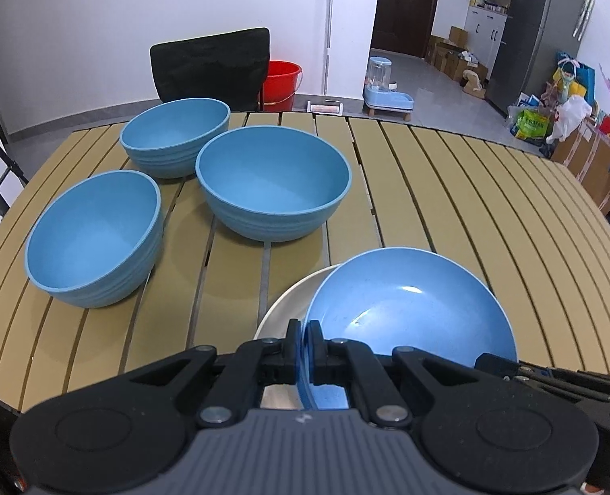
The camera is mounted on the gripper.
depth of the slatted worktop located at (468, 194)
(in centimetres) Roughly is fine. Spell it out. Thirty-nine centimetres
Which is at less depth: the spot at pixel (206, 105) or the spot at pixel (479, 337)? The spot at pixel (479, 337)
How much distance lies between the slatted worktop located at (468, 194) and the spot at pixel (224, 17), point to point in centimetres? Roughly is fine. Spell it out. One hundred fifty-six centimetres
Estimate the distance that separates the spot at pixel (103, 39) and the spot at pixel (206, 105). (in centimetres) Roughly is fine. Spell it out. One hundred seventy-two centimetres
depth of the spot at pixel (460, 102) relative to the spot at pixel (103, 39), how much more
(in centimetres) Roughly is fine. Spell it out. Ninety-four centimetres
